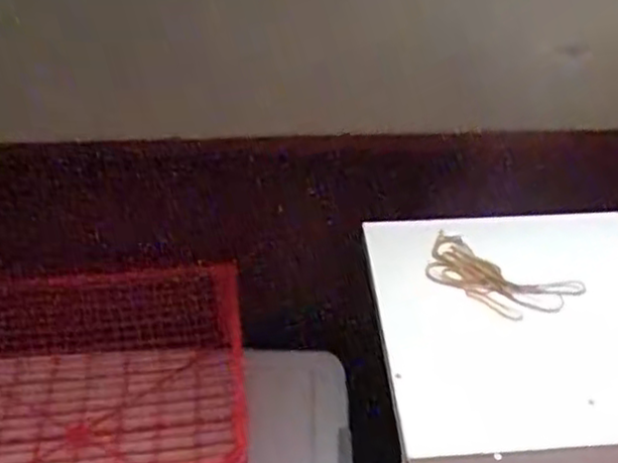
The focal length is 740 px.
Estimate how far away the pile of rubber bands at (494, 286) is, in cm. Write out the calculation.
Endpoints: (436, 236), (585, 293)
Physical span ≈ 14.3 cm
Span in pixels = √((585 - 436)² + (293 - 236)²) = 160 px
Depth = focal length · physical span / span in pixels = 740 · 14.3 / 160 = 66.1 cm
